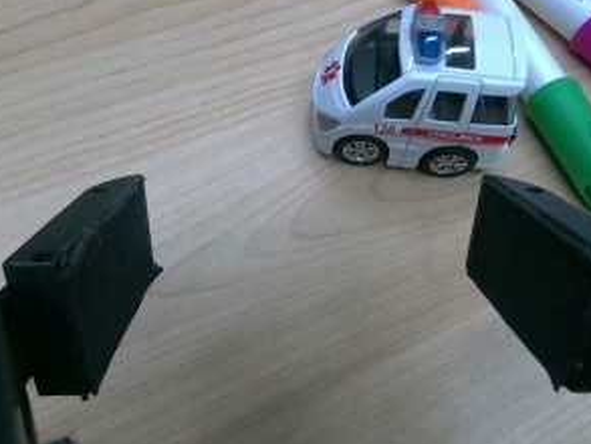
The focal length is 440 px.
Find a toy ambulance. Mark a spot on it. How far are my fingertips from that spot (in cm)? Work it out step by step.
Where the fingertips would meet: at (303, 198), depth ≈ 10.8 cm
Toy ambulance: at (420, 91), depth ≈ 12.1 cm
Ahead = object depth - fingertip depth = 12.1 - 10.8 = 1.3 cm
Right of the fingertips ≈ 3.3 cm
Down from the fingertips ≈ -3.0 cm
Straight-line distance = √(ahead² + right² + down²) = √(1.3² + 3.3² + (-3.0)²) = 4.6 cm
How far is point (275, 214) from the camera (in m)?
0.142
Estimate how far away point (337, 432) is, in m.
0.116
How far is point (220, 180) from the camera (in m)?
0.147
